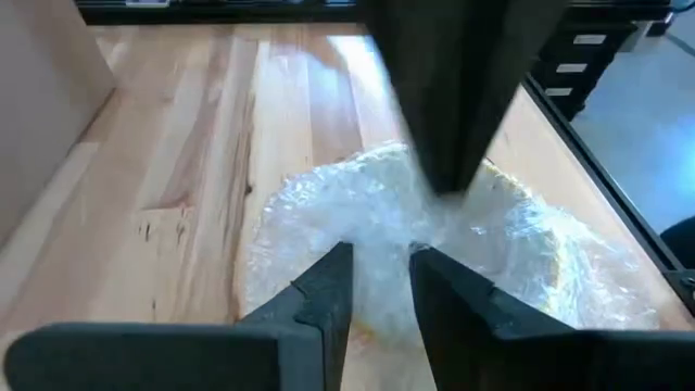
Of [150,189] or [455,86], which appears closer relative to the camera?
[455,86]

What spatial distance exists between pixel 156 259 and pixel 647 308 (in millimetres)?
311

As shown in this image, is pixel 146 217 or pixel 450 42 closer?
pixel 450 42

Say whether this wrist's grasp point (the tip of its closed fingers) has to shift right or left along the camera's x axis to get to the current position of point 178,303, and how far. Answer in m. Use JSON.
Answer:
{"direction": "left", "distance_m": 0.114}

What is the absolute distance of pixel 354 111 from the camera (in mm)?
340

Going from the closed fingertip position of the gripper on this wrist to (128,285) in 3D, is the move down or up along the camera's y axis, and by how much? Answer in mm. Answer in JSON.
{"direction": "down", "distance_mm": 35}

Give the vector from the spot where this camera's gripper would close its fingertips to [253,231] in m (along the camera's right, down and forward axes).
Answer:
(-0.078, 0.004, 0.137)

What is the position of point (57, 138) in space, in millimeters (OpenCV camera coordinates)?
(-233, -48, 276)

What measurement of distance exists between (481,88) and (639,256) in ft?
0.699

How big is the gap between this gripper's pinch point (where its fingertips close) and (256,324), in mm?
56

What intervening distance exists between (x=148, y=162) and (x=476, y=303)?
0.969 feet

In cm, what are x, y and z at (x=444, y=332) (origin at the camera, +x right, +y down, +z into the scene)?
(2.0, 2.9, 7.6)

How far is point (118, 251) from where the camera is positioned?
233 millimetres

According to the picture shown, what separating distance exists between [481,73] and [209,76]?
1.105 feet

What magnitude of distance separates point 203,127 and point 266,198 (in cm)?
10.8

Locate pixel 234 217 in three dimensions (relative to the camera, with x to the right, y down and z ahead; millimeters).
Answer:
(-84, 14, 254)

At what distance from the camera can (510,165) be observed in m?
0.295

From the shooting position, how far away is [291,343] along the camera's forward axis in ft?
0.118

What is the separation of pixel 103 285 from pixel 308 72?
0.277 metres

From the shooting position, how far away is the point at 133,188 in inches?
10.59

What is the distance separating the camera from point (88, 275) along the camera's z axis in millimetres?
221

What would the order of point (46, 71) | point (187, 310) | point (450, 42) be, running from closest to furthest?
point (450, 42) → point (187, 310) → point (46, 71)

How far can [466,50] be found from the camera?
0.109 m

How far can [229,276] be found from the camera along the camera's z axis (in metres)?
0.224

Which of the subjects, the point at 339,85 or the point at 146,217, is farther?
the point at 339,85

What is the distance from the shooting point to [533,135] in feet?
1.054

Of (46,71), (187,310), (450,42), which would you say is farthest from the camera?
(46,71)
